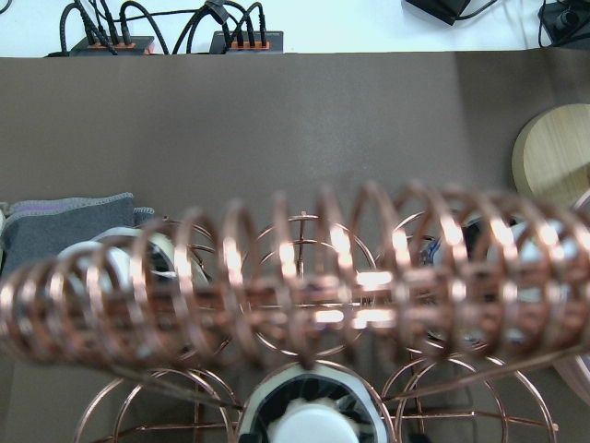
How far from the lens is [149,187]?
398 millimetres

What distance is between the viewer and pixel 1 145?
0.41 meters

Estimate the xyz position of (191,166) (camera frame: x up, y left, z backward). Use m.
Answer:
(0.051, 0.100, -0.405)

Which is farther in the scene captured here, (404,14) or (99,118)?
(404,14)

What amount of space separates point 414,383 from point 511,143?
25.0 centimetres

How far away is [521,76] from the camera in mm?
443

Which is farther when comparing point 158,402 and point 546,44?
point 546,44

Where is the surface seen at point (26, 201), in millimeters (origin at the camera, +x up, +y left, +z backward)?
(17, 243, -383)

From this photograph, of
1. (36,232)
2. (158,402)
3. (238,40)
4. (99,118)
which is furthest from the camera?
(238,40)

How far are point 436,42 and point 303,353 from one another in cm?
56.7

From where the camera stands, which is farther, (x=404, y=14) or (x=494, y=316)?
(x=404, y=14)

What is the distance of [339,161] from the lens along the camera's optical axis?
410mm

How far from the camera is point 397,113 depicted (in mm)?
427

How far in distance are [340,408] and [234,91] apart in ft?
1.12

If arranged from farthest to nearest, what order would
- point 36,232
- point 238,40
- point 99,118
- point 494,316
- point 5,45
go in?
point 5,45, point 238,40, point 99,118, point 36,232, point 494,316

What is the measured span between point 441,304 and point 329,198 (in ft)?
0.92

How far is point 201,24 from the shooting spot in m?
0.59

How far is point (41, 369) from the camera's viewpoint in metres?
0.35

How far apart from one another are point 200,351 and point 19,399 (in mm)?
307

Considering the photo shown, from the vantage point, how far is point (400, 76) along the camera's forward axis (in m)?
0.44

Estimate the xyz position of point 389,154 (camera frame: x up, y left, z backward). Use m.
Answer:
(0.063, -0.090, -0.413)

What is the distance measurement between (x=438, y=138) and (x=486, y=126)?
0.05m

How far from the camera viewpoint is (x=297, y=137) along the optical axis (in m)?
0.42
